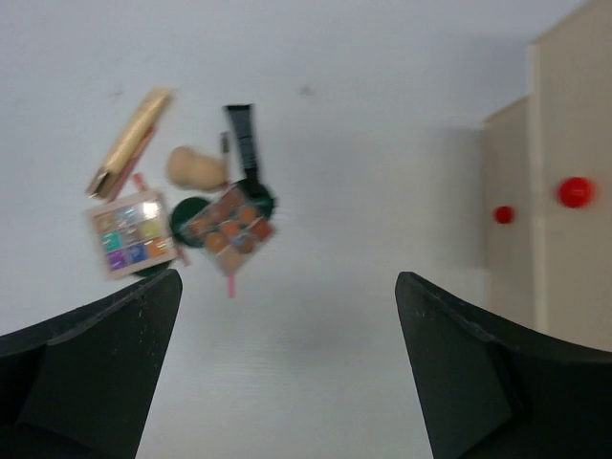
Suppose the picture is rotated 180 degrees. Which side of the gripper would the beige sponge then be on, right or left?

right

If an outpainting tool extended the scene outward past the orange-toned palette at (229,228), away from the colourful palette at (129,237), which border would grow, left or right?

right

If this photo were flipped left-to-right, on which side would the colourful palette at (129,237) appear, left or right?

right

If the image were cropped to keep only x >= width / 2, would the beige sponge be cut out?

yes

